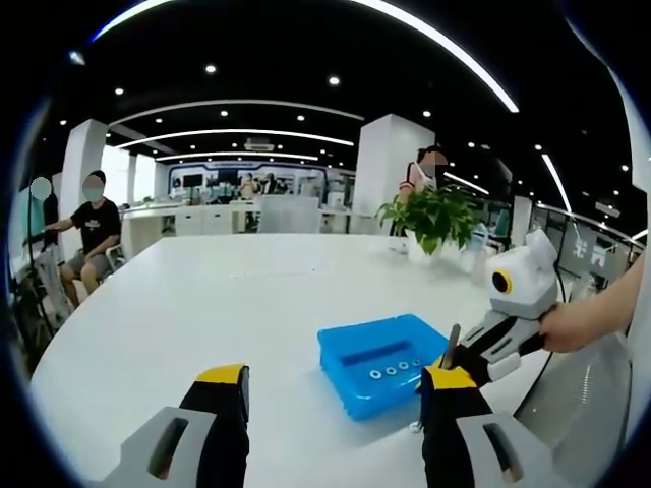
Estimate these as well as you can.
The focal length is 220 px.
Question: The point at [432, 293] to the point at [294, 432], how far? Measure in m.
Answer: 0.508 metres.

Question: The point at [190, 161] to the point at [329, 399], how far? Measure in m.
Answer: 5.941 metres.

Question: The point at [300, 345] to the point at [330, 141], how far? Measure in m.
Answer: 5.181 metres.

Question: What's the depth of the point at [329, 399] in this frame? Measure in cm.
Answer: 22.3 centimetres.

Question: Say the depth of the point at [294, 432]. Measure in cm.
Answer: 17.1 centimetres.

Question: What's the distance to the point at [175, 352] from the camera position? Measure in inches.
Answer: 9.4 inches.

